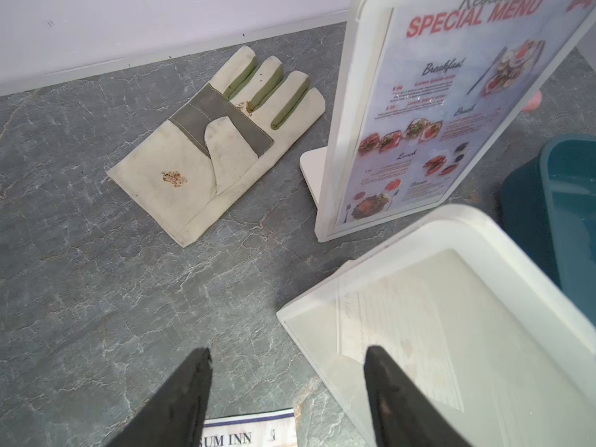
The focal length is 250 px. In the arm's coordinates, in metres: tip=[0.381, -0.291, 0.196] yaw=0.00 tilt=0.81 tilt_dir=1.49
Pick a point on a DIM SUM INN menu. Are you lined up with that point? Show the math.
DIM SUM INN menu: pixel (466, 53)
Where the gripper would land if it went straight down: (268, 331)
Offset right in the picture ≈ 0.110 m
Offset up in the picture ≈ 0.151 m
Picture right, in the arm's axes = (cos(yaw), sin(yaw)) = (cos(0.00), sin(0.00)) = (1.000, 0.000)
Picture up, in the arm's axes = (-sin(yaw), cos(yaw)) = (0.000, 1.000)
Move = offset right × picture right + offset up × picture up = 0.110 × (1.000, 0.000) + 0.151 × (0.000, 1.000) = (0.110, 0.151) m
Goal = tip + move = (0.381, -0.291) + (0.110, 0.151) = (0.491, -0.140) m
Length of the move = √(0.110² + 0.151²) = 0.187 m
Lined up (within 0.02 m)? 0.187 ≥ 0.02, so no
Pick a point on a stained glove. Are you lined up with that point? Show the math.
Stained glove: pixel (208, 152)
Where the gripper would land if it went straight down: (268, 331)
Offset right in the picture ≈ -0.075 m
Offset up in the picture ≈ 0.191 m
Picture right, in the arm's axes = (cos(yaw), sin(yaw)) = (cos(0.00), sin(0.00)) = (1.000, 0.000)
Picture up, in the arm's axes = (-sin(yaw), cos(yaw)) = (0.000, 1.000)
Move = offset right × picture right + offset up × picture up = -0.075 × (1.000, 0.000) + 0.191 × (0.000, 1.000) = (-0.075, 0.191) m
Goal = tip + move = (0.381, -0.291) + (-0.075, 0.191) = (0.306, -0.100) m
Length of the move = √((-0.075)² + 0.191²) = 0.205 m
Lined up (within 0.02 m)? 0.205 ≥ 0.02, so no
